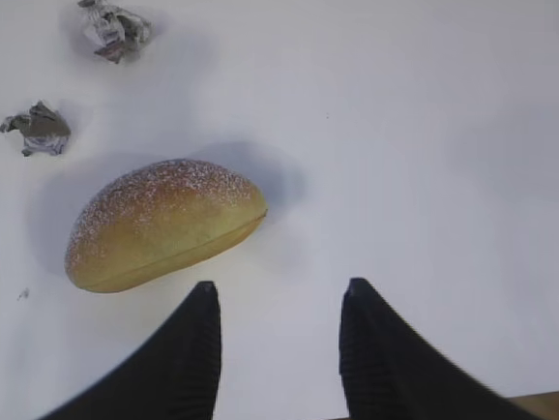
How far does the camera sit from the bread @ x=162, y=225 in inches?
9.9
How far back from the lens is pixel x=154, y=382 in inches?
3.0
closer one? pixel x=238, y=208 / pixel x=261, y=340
pixel x=238, y=208
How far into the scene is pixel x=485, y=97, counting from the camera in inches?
13.2
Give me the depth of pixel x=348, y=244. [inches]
12.6
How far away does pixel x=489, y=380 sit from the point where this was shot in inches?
12.7
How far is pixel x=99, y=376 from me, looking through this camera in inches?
11.9
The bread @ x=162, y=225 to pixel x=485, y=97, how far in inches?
9.4
